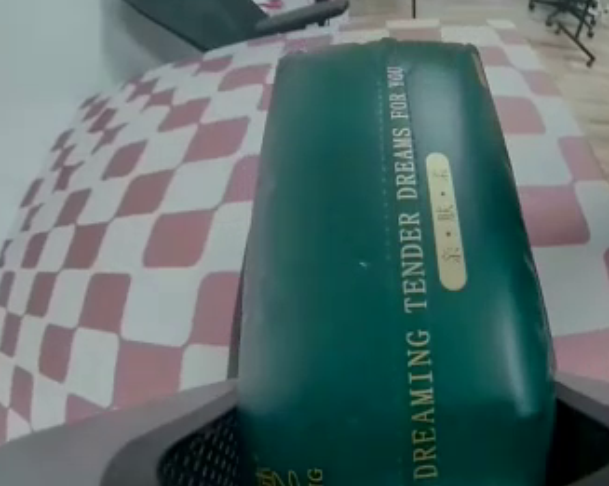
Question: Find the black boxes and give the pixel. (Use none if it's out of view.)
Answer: none

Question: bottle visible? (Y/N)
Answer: N

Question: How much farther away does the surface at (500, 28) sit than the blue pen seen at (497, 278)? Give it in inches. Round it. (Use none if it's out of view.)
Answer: none

